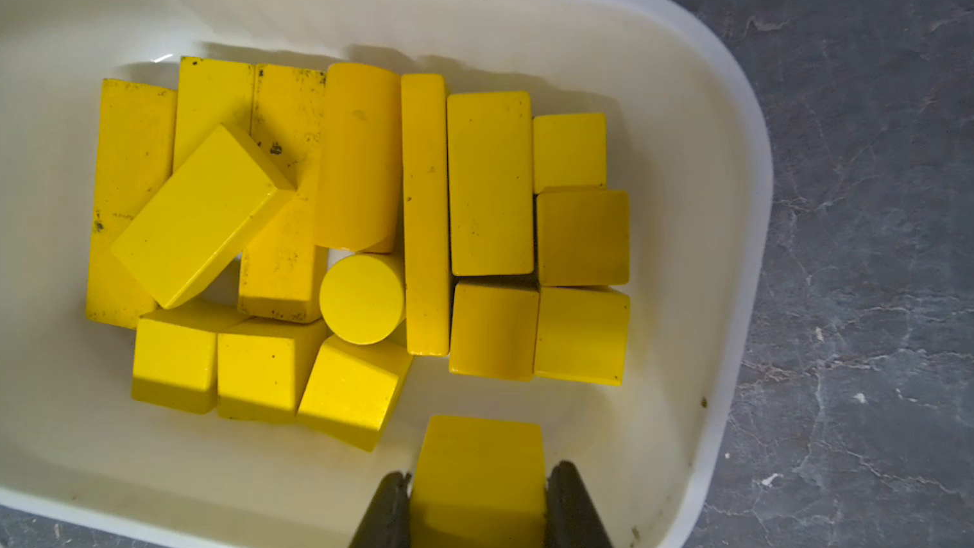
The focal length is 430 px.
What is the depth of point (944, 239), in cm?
17.1
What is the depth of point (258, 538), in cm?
12.7
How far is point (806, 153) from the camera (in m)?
0.17
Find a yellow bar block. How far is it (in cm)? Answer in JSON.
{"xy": [480, 471], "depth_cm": 9.2}
